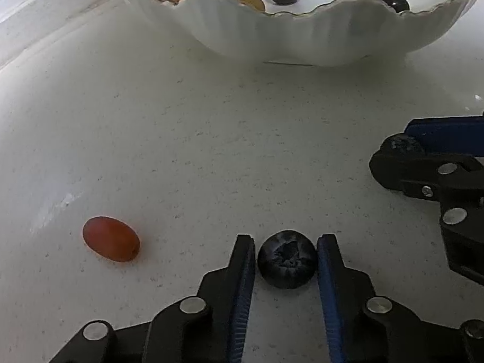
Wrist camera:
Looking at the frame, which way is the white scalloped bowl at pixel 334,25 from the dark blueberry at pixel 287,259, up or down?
up
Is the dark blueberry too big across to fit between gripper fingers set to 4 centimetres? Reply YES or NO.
NO
